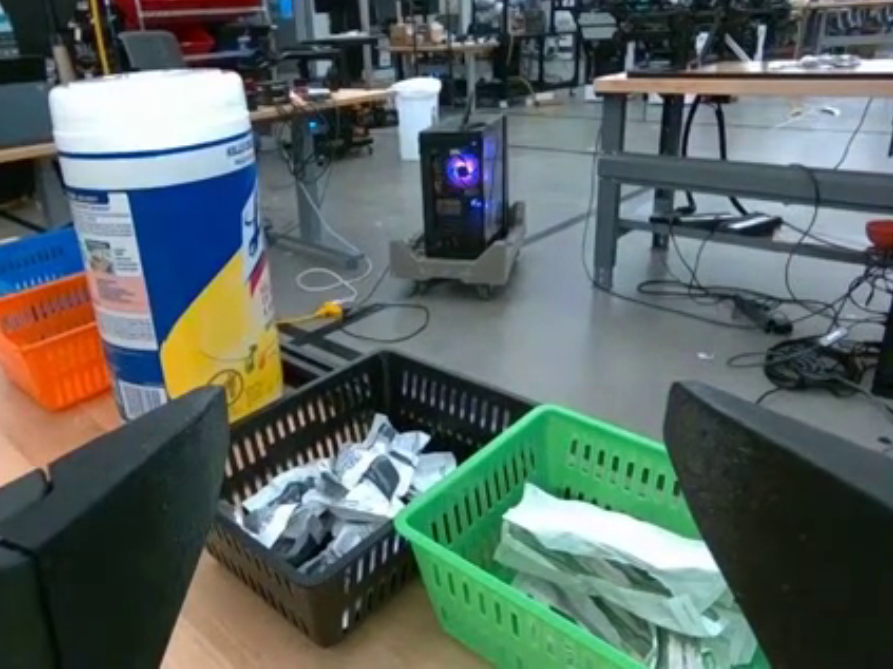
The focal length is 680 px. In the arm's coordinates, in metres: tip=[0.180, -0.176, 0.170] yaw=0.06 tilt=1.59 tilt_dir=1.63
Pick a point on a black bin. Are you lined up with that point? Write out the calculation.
Black bin: pixel (440, 404)
Spot straight below the gripper: below the picture
Gap right in the picture ≈ 0.013 m
Gap up in the picture ≈ 0.238 m
Picture right, in the arm's axes = (cos(yaw), sin(yaw)) = (cos(0.06), sin(0.06)) = (0.998, 0.060)
Picture up, in the arm's axes = (-sin(yaw), cos(yaw)) = (-0.060, 0.998)
Move = gap right × picture right + gap up × picture up = 0.013 × (0.998, 0.060) + 0.238 × (-0.060, 0.998) = (-0.001, 0.238) m
New position = tip + move = (0.180, -0.176) + (-0.001, 0.238) = (0.179, 0.062) m
Distance to move = √((-0.001)² + 0.238²) = 0.238 m
Lined up (within 0.02 m)? 0.238 ≥ 0.02, so no
